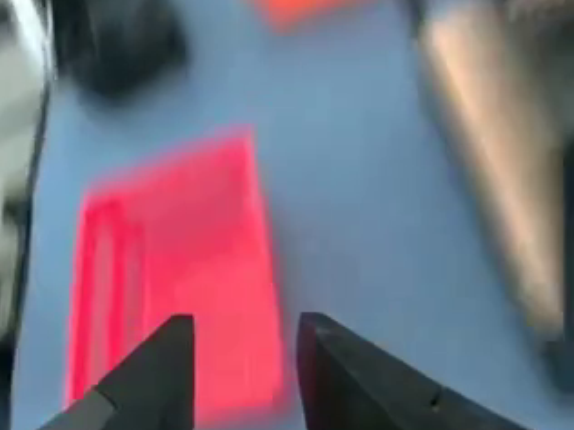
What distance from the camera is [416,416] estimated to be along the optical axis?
6.9 centimetres

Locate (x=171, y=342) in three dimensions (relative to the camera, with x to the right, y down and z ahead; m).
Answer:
(-0.018, 0.019, 0.088)

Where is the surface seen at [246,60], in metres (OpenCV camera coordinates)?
(-0.032, -0.115, 0.442)

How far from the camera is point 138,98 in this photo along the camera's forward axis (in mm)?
468

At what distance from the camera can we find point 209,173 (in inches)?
13.15

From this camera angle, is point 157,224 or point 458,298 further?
point 157,224

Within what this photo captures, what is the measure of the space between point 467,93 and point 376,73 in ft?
0.333

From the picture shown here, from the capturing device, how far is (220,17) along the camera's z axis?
485 millimetres

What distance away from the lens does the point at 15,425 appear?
342 millimetres

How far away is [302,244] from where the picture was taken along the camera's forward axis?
33.8 cm

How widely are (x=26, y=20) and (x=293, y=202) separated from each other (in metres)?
0.357

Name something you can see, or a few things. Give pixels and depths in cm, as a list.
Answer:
- red basket (171, 274): 35.7 cm

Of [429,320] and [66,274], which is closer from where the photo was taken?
[429,320]

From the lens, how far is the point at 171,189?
0.343m

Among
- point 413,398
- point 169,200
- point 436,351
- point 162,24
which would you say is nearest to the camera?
point 413,398

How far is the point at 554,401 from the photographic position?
25.2 cm

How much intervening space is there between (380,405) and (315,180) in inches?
11.41

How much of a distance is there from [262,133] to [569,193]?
0.198 meters
